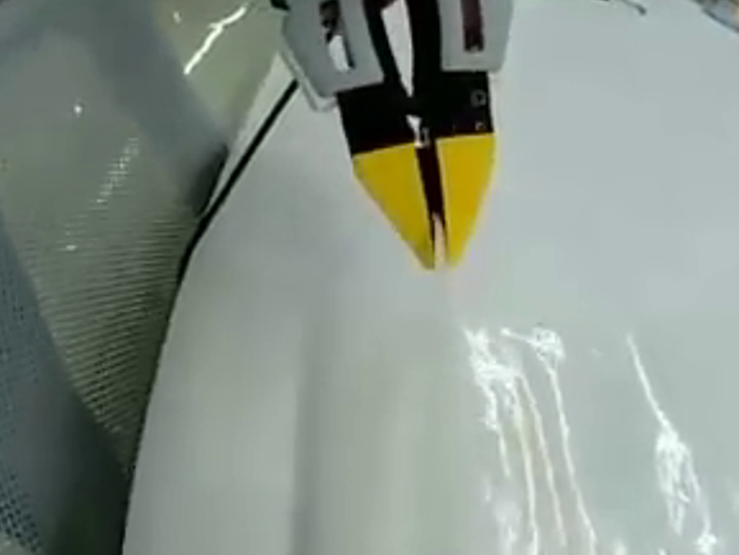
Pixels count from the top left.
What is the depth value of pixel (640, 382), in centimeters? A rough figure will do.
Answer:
Roughly 26cm.
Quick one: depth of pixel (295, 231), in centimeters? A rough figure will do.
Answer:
Roughly 30cm.
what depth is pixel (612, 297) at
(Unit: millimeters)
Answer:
Roughly 299mm.
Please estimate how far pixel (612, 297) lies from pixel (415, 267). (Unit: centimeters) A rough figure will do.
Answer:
Roughly 12cm.
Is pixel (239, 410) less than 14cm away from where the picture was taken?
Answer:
Nope.
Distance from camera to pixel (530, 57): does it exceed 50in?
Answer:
Nope.
